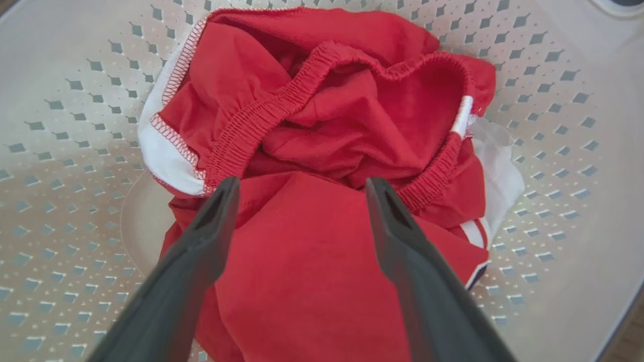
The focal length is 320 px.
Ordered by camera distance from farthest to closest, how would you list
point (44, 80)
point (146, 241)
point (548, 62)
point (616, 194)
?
point (146, 241) > point (548, 62) > point (616, 194) > point (44, 80)

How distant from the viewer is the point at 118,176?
0.188 m

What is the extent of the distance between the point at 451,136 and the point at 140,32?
162 millimetres

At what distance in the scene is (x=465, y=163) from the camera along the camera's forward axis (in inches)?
7.13

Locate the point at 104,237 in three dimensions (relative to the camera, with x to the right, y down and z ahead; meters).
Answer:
(-0.137, 0.036, 0.188)

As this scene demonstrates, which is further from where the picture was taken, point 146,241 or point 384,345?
point 146,241

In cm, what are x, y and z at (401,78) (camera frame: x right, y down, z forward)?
(4.4, -5.7, 17.7)

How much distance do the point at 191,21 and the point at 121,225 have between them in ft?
0.460

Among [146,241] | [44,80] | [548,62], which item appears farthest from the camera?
[146,241]

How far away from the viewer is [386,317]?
144 mm

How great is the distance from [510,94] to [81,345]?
267 mm

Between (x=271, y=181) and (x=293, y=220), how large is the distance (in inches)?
0.90

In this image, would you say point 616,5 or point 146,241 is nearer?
point 616,5

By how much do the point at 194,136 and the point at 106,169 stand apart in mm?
70

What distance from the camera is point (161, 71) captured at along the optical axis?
0.164m

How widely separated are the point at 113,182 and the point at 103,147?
0.031 m

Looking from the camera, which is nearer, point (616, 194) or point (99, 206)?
point (616, 194)

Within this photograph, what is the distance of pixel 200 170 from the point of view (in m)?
0.156

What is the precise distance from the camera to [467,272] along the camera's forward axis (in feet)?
0.480

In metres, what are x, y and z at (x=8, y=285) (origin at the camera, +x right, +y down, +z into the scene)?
(-0.131, 0.044, 0.118)

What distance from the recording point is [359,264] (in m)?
0.149

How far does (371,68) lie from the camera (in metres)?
0.170

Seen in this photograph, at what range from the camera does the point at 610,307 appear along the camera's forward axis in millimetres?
116
